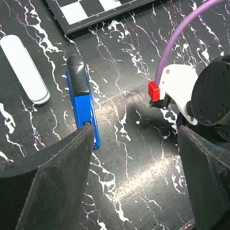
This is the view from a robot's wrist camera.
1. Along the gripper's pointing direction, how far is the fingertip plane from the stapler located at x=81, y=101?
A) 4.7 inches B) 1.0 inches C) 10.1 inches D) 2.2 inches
A
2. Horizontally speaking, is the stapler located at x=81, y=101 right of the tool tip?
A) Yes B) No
B
